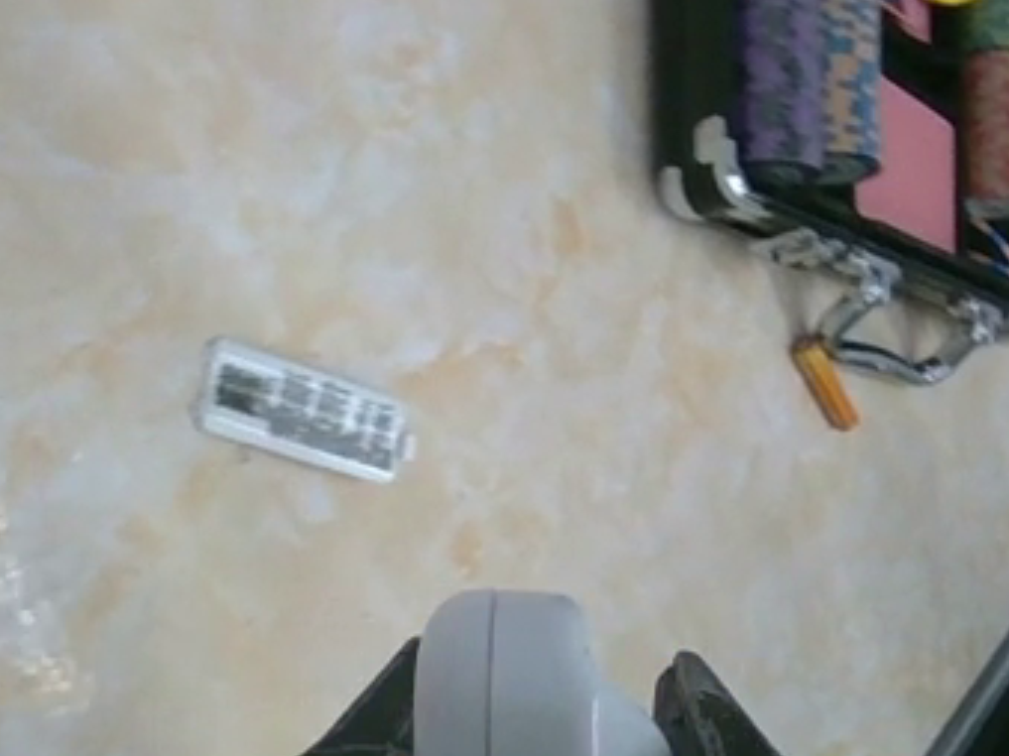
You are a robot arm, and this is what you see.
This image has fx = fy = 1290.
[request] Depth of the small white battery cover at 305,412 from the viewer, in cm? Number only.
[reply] 32.5
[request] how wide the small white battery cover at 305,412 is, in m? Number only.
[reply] 0.024
